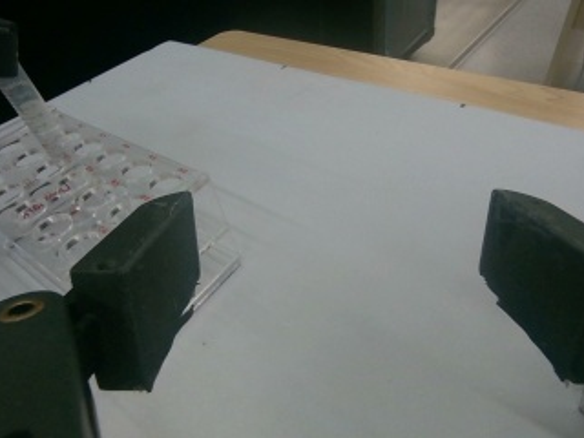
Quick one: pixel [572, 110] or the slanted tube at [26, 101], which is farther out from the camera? pixel [572, 110]
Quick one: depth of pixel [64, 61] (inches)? 29.5 in
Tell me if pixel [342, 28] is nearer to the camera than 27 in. no
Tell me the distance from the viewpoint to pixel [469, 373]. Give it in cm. 18.1 cm
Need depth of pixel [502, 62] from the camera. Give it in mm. 1780 mm
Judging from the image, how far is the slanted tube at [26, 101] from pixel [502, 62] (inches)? 79.8 in
